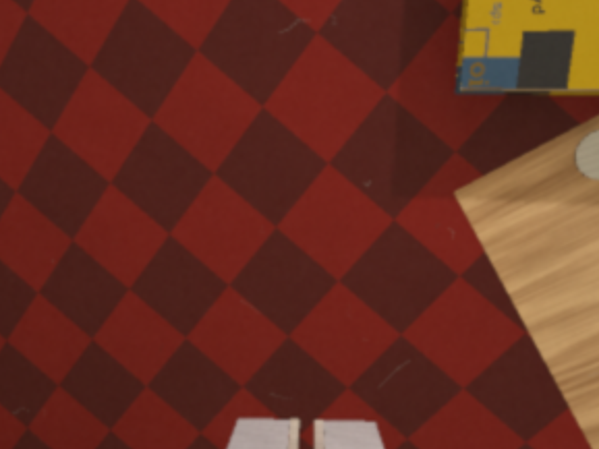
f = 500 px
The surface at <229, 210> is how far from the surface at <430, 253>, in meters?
0.102 meters
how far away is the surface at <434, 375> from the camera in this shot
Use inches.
9.6 inches
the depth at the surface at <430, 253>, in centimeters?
23.4 centimeters
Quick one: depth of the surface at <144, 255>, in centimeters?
26.7 centimeters
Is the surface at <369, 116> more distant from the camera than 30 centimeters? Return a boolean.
False
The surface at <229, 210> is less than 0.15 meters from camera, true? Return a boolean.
False
